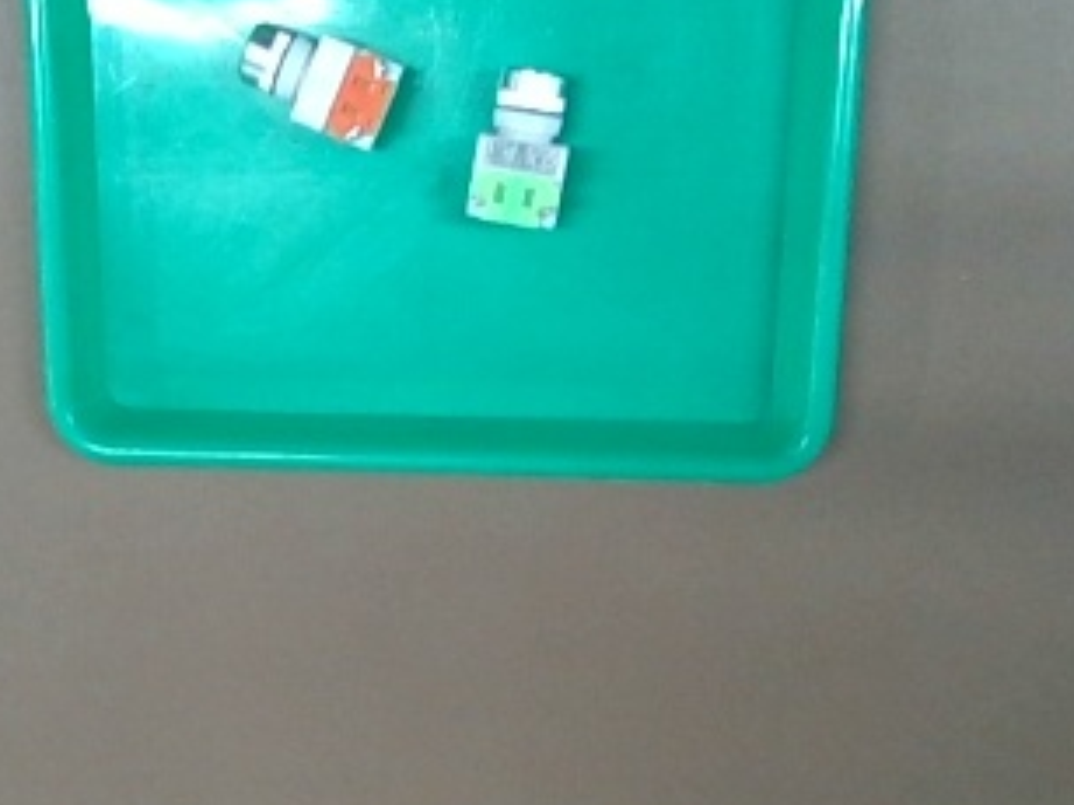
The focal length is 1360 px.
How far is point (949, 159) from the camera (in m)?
0.56
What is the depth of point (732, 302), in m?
0.58
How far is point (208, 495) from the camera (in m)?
0.62
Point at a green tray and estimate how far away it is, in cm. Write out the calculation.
Pixel: (271, 295)
Opposite edges: (40, 162), (851, 162)
Size in the image = 851 - 40 = 811 px
Real size: about 33.4 cm
Depth = focal length * real size / size in the image = 1360 * 33.4 / 811 = 56.0 cm
